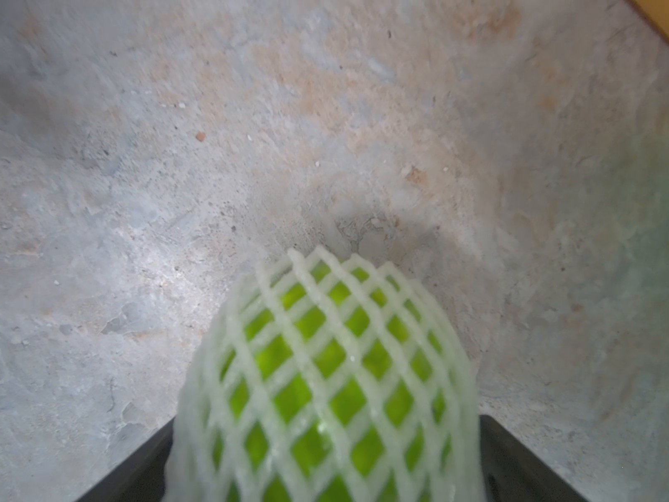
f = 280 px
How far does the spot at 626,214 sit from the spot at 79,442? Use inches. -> 10.7 in
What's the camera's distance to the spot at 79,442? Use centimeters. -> 12.6 cm
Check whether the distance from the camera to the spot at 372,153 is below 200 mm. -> yes
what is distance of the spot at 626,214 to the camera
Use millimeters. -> 129 mm
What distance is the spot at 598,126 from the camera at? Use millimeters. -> 124 mm
